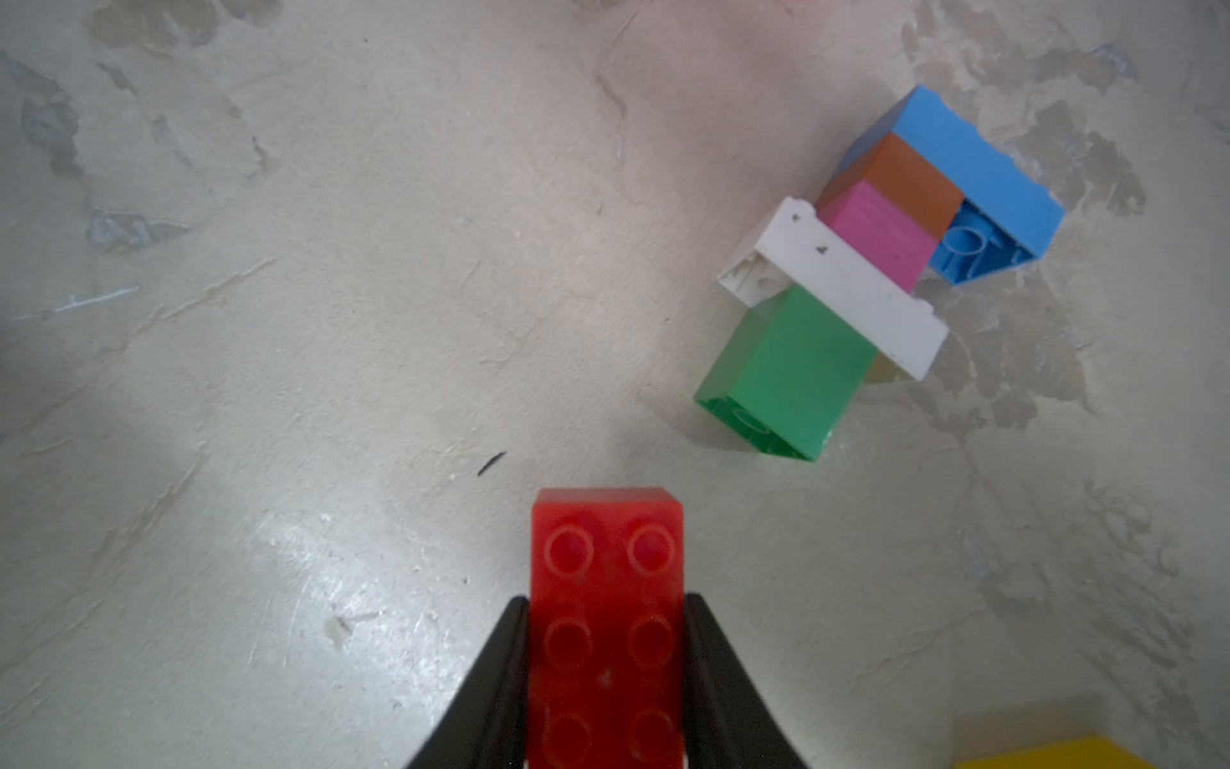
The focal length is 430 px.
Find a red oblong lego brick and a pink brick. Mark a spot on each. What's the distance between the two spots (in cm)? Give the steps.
Red oblong lego brick: pixel (608, 535), depth ≈ 8.6 cm
Pink brick: pixel (869, 222), depth ≈ 13.2 cm
Difference in the image plane ≈ 10.8 cm
Depth difference = 13.2 - 8.6 = 4.6 cm
Total distance = sqrt(difference in the image plane^2 + depth difference^2) = sqrt(10.8^2 + 4.6^2) = 11.7 cm
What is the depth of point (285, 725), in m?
0.130
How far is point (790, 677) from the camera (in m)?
0.152
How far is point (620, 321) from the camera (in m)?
0.153
